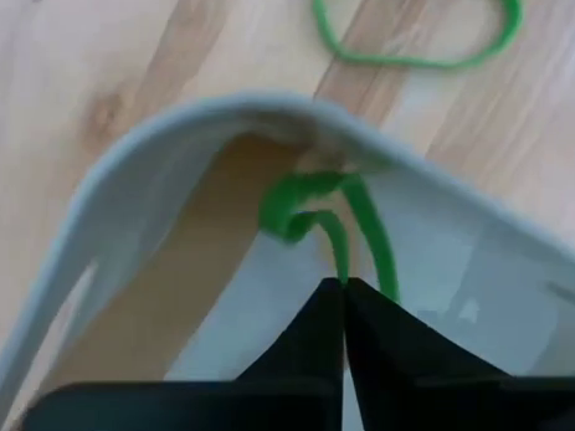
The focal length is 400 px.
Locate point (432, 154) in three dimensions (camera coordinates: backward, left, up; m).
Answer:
(-0.142, -0.052, 0.022)

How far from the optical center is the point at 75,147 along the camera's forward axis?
0.118m

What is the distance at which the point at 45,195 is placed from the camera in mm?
120

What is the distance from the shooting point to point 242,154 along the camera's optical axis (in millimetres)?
132

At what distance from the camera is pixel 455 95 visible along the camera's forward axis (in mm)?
138

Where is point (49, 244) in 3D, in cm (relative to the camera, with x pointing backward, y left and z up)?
(-12.4, 7.2, -0.9)

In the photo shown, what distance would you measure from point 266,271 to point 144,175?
0.052 m

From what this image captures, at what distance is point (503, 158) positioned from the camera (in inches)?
5.86

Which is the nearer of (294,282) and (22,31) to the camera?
(22,31)

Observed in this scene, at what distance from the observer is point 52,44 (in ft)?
0.360

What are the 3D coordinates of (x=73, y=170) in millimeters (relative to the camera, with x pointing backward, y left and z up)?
(-119, 62, 13)

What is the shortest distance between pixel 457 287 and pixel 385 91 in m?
0.088

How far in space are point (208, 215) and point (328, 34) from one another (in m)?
0.069

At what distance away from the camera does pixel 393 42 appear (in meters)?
0.128

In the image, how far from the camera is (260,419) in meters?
0.035

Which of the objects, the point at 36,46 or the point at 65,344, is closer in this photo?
the point at 36,46

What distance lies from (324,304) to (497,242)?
11.2cm

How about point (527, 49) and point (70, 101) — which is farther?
point (527, 49)

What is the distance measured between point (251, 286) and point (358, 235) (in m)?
0.043

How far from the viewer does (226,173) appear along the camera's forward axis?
13.3cm

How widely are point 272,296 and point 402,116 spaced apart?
0.079 meters
